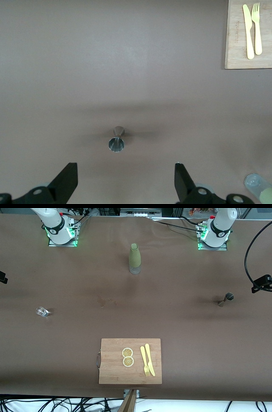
Operator: What forward advance puts the fingertips level with the small metal jigger at pixel x=117, y=140?
Robot: 323 mm.
Operator: Does the small metal jigger at pixel x=117, y=140 appear on the left or right relative to the tool tip?
Robot: Left.
